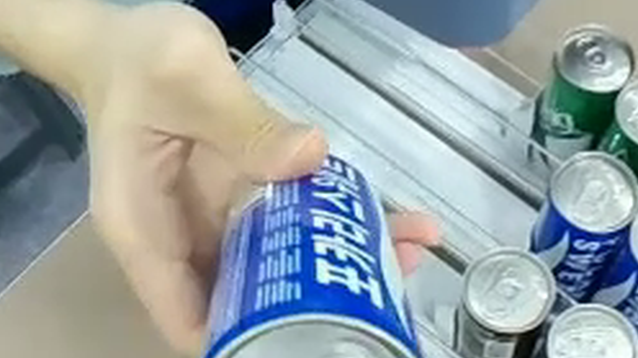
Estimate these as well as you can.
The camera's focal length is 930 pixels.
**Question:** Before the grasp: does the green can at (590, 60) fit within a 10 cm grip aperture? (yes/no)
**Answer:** yes

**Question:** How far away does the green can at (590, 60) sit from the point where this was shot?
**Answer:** 54.2 cm

